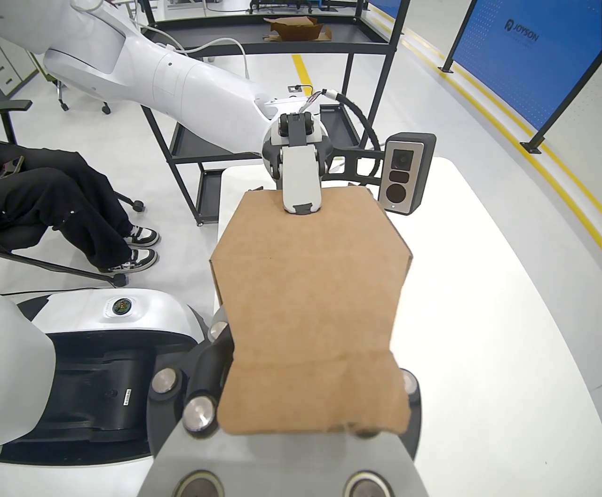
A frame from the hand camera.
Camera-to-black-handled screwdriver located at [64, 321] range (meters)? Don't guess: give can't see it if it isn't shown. can't see it
Locate the black metal rack and estimate the distance from the camera (meters). Don't guess: give can't see it if it isn't shown. [282, 45], 0.619 m
